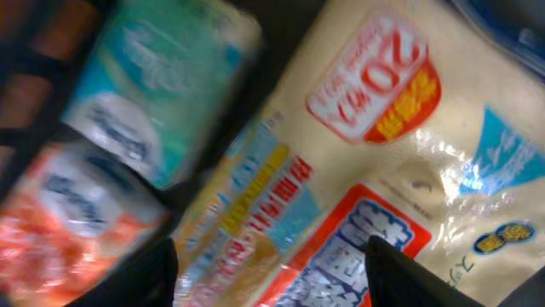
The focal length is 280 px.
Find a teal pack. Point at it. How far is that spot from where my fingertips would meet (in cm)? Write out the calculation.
Where the fingertips would meet: pixel (271, 251), depth ~ 9.5 cm
Teal pack: pixel (173, 54), depth ~ 9.7 cm
Forward = object depth - fingertip depth = 9.7 - 9.5 = 0.2 cm
Right of the fingertips ~ -3.4 cm
Down from the fingertips ~ -6.9 cm
Straight-line distance = sqrt(forward**2 + right**2 + down**2) = sqrt(0.2**2 + (-3.4)**2 + (-6.9)**2) = 7.7 cm
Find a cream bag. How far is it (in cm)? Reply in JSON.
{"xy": [388, 149], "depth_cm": 9.1}
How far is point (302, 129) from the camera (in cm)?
9.1
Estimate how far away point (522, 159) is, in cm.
8.6
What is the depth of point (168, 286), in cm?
9.5
